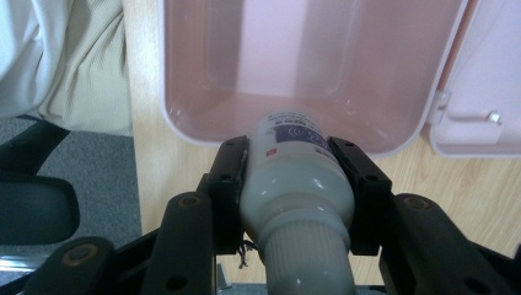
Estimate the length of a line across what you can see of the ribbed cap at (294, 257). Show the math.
Real span ≈ 1.9 cm
Opposite edges: (263, 257), (347, 257)
Apparent span = 347 - 263 = 84 px
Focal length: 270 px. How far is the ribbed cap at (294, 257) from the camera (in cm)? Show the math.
Distance = focal length × real span / apparent span = 270 × 1.9 / 84 = 6.1 cm
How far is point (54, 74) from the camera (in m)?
0.276
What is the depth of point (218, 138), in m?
0.166
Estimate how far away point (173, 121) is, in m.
0.150
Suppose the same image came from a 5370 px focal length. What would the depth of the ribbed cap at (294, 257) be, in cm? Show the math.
Distance = focal length × real span / apparent span = 5370 × 1.9 / 84 = 121.5 cm
